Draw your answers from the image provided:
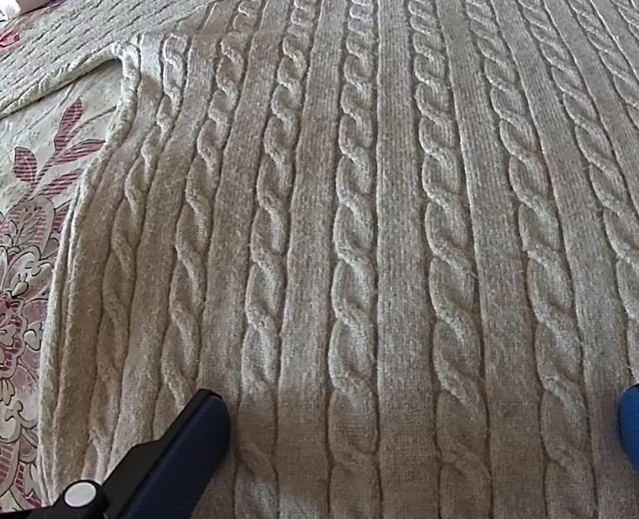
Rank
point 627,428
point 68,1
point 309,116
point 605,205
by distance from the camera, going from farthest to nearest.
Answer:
point 68,1 > point 309,116 > point 605,205 > point 627,428

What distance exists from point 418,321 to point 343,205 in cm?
4.3

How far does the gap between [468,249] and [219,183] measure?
80 millimetres

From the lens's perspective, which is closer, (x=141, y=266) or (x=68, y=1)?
(x=141, y=266)

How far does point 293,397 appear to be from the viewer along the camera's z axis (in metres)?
0.110

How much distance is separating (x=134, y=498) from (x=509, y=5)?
23.2 centimetres

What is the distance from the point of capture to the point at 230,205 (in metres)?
0.143

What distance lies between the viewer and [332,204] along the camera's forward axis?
5.41 inches

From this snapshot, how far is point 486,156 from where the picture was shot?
135 mm

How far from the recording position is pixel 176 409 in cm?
11.5

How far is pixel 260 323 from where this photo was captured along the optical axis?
124 millimetres

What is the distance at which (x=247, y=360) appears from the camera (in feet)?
0.392

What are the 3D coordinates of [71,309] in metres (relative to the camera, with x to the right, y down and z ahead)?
(-0.078, 0.015, 0.130)

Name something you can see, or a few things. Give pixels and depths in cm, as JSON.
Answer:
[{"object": "sweater", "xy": [465, 226], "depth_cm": 12.3}]

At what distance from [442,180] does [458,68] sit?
0.057 m

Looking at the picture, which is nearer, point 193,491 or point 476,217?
point 193,491

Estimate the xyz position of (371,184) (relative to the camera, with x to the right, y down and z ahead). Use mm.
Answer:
(15, -22, 137)

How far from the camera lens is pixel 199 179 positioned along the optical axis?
148 millimetres
